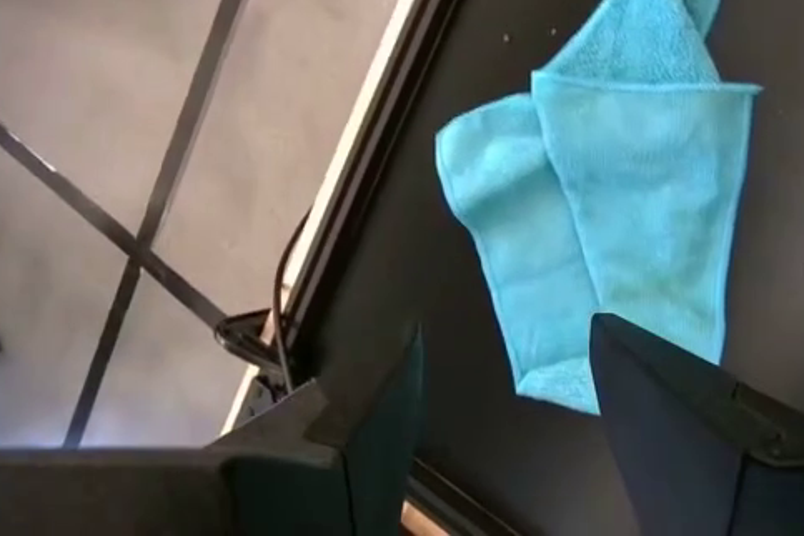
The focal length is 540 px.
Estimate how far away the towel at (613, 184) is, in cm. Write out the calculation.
Physical span ≈ 17.9 cm
Edge pixels: (461, 224), (748, 149)
Span in the image = sqrt((748 - 461)^2 + (224 - 149)^2) = 297 px
Depth = focal length * physical span / span in the image = 540 * 17.9 / 297 = 32.5 cm
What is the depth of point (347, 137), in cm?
41.2
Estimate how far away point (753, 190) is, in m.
0.315
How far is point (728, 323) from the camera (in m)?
0.324
